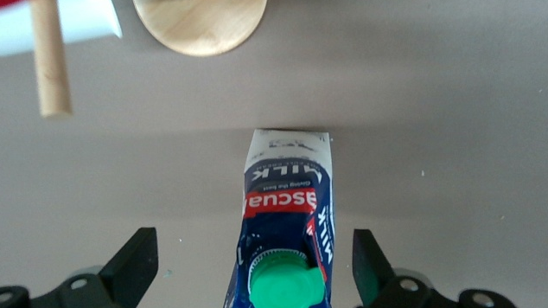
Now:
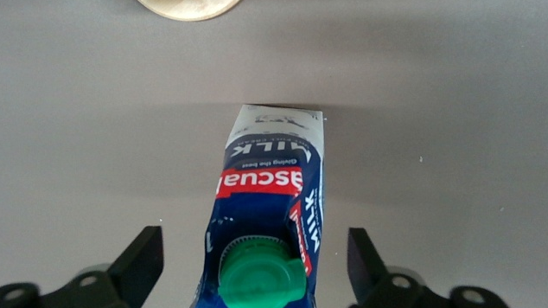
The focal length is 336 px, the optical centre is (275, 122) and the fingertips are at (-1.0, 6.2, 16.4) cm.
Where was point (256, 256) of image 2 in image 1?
[281, 266]
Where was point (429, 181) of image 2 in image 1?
[431, 193]
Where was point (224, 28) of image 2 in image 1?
[235, 61]
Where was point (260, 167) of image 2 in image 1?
[279, 189]
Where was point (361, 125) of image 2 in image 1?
[365, 143]
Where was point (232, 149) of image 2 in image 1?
[251, 173]
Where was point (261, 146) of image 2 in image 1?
[278, 170]
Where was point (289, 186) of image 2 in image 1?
[305, 205]
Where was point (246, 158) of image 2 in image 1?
[266, 181]
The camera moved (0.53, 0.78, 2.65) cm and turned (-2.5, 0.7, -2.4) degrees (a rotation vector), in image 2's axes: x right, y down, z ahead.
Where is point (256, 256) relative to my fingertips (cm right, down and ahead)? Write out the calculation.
Match in image 1: (281, 266)
Lens distortion: small
With the camera's turn undone = (281, 266) rotated by (2.5, -0.7, 2.4) degrees = (271, 249)
Shift in x = 271 - 256 = 15 px
Pixels from centre = 271 - 275 = -4 px
Depth = (focal length * move right - pixels from centre * move ahead) / shift = (336 * 0.53 - (-4) * 2.65) / 15 = (178.08 - (-10.6)) / 15 = 188.68 / 15 = 12.6 cm
Right of the camera = (x - centre x) * depth / focal length = (256 - 275) * 12.6 / 336 = -0.7 cm
Down from the camera = (y - centre y) * depth / focal length = (256 - 122) * 12.6 / 336 = 5.0 cm
Offset = (right, down, depth) - fingertips = (-0.7, 5.0, 12.6) - (-1.0, 6.2, 16.4) = (0.3, -1.2, -3.8) cm
Between the fingers? maybe
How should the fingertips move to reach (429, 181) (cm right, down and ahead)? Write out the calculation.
Match in image 1: (431, 193)
Lens distortion: small
With the camera's turn undone = (431, 193) rotated by (2.5, -0.7, 2.4) degrees = (422, 184)
Shift in x = 422 - 429 = -7 px, too small to triangulate
Depth by eye ≈ 32.7 cm
Right of the camera = (x - centre x) * depth / focal length = (429 - 275) * 32.7 / 336 = 15.0 cm
Down from the camera = (y - centre y) * depth / focal length = (181 - 122) * 32.7 / 336 = 5.7 cm
Offset = (right, down, depth) - fingertips = (15.0, 5.7, 32.7) - (-1.0, 6.2, 16.4) = (16.0, -0.5, 16.3) cm
Between the fingers? no
